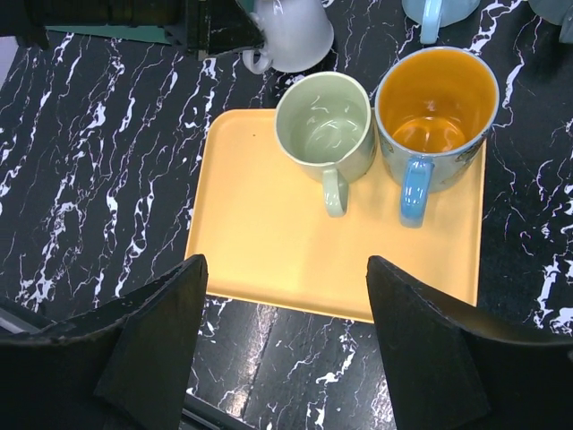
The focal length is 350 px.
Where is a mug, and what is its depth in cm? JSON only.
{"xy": [323, 120], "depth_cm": 37.7}
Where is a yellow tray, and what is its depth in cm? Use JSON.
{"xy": [269, 241], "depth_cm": 39.0}
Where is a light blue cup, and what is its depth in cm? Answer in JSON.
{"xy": [434, 13], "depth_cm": 32.7}
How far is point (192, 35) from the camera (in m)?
0.29
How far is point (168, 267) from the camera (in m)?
0.43
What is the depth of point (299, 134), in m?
0.36
